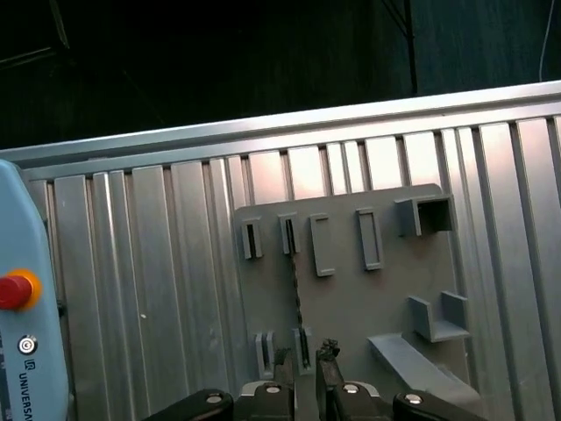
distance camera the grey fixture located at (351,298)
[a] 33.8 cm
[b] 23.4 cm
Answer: [a]
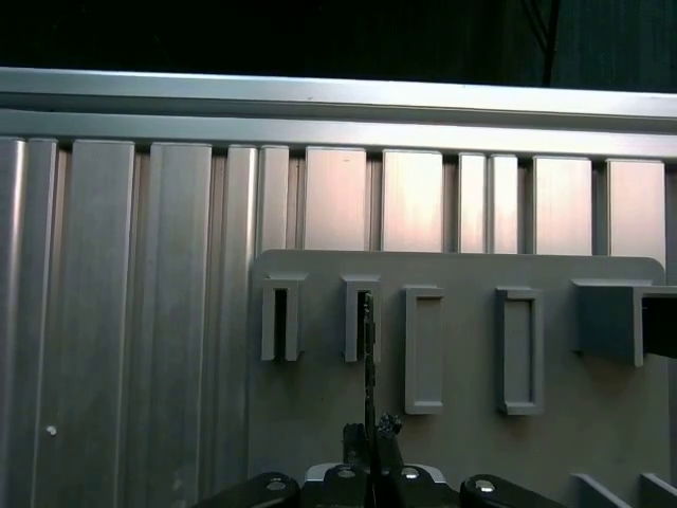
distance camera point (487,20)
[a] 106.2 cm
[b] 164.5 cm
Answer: [a]
